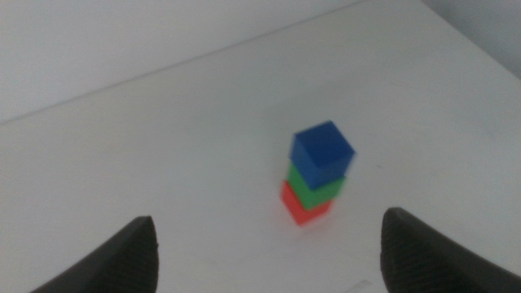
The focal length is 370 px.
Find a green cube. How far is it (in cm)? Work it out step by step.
Position in the image: (319, 195)
Edges: (290, 184), (335, 195)
Span in pixels = sqrt((335 - 290)^2 + (195 - 184)^2) = 46 px
True span: about 5.8 cm
Depth = focal length * true span / span in pixels = 370 * 5.8 / 46 = 46.7 cm
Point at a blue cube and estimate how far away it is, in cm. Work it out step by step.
Position in the image: (322, 151)
Edges: (305, 130), (338, 179)
Span in pixels = sqrt((338 - 305)^2 + (179 - 130)^2) = 59 px
True span: about 6.8 cm
Depth = focal length * true span / span in pixels = 370 * 6.8 / 59 = 42.6 cm
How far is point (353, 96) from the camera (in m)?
0.651
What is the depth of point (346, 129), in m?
0.611
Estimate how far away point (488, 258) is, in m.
0.491
